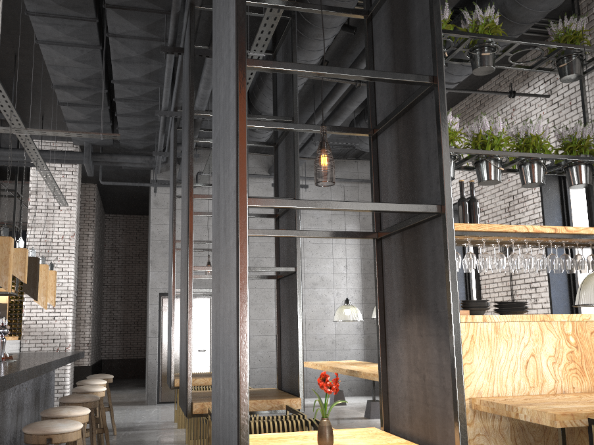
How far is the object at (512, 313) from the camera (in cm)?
532.9
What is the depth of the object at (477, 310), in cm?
526.8
